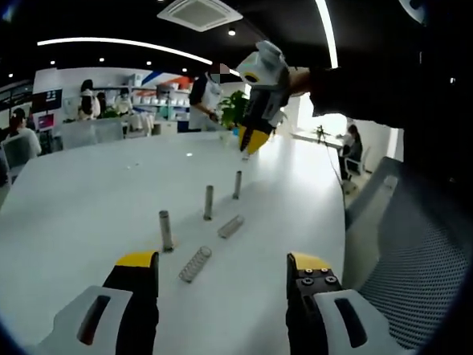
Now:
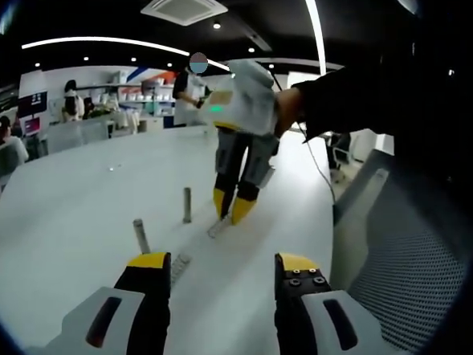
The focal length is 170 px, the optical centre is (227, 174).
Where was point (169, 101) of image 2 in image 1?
[184, 106]
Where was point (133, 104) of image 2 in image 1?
[148, 107]
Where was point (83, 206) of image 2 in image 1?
[98, 201]
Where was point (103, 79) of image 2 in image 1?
[119, 81]
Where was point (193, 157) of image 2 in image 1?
[208, 161]
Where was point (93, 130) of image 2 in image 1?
[107, 130]
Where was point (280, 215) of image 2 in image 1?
[294, 219]
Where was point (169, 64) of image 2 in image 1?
[184, 69]
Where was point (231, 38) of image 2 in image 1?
[246, 45]
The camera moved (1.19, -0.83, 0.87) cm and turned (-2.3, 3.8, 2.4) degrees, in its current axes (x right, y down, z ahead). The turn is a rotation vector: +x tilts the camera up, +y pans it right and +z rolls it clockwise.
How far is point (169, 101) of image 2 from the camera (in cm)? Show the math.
Match in image 1: (184, 106)
Lens distortion: too large to triangulate
Depth by eye ≈ 402.9 cm
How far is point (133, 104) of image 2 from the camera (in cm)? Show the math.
Match in image 1: (148, 107)
Lens distortion: too large to triangulate
Depth by eye ≈ 360.9 cm
